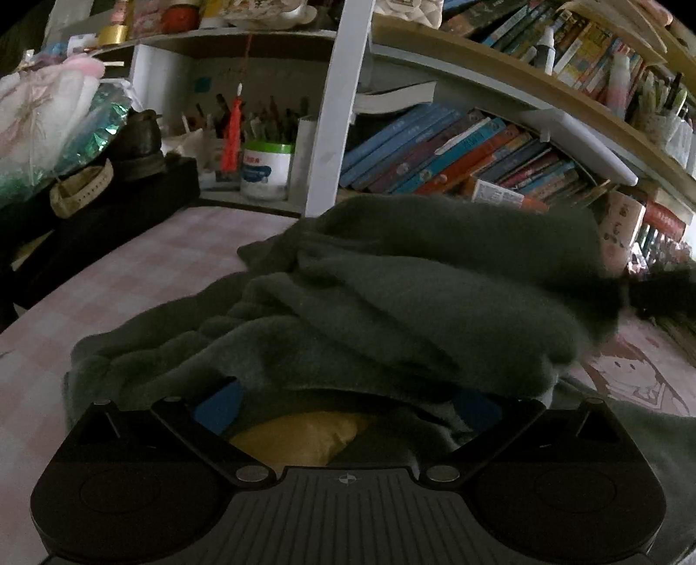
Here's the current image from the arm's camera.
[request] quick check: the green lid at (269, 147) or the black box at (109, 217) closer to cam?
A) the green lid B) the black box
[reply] B
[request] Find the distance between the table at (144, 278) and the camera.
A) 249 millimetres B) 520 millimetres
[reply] A
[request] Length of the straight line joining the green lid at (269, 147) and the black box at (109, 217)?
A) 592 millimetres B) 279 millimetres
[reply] B
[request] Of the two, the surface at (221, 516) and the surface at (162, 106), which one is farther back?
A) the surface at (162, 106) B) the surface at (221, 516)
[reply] A
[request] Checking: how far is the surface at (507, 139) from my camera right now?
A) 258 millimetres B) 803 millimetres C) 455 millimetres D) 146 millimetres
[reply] C
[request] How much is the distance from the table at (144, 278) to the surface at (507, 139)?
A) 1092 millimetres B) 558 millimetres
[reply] B
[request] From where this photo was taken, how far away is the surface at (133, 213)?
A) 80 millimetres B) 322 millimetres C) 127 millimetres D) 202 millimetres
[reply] B
